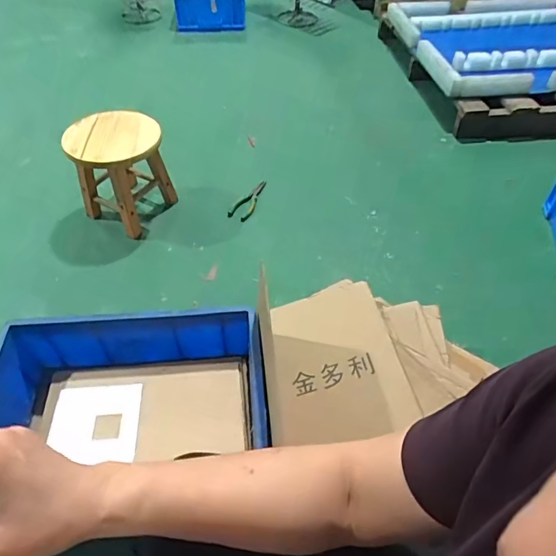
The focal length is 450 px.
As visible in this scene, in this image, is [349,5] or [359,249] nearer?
[359,249]

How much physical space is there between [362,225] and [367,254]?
0.157 metres

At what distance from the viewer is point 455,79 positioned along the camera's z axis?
5.092 ft

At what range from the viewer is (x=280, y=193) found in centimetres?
149.7

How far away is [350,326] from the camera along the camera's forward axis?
0.977 meters

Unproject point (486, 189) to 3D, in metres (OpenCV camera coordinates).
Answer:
(0.711, -0.303, 1.532)

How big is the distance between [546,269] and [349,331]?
2.578 feet

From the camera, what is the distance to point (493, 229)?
4.722 ft

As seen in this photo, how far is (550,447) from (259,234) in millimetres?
1219

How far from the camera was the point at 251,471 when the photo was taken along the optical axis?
370 millimetres

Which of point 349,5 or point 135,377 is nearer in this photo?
point 135,377

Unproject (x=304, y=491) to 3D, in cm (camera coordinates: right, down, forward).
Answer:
(2.2, 17.6, 37.0)

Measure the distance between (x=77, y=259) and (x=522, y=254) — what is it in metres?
1.372

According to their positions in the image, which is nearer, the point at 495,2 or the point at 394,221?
the point at 394,221

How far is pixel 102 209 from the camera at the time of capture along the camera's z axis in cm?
141.7

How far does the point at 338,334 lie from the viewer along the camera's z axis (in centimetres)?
97.5

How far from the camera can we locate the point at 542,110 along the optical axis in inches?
63.40

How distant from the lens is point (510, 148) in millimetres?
1598

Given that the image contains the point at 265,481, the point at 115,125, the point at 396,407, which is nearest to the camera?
the point at 265,481

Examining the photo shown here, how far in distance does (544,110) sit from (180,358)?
153.7cm

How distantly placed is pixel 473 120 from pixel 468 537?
1574 millimetres

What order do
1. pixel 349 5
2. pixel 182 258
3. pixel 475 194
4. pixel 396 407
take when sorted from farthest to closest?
1. pixel 349 5
2. pixel 475 194
3. pixel 182 258
4. pixel 396 407

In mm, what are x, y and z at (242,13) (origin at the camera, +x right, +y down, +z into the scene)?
(-184, -1359, 2319)
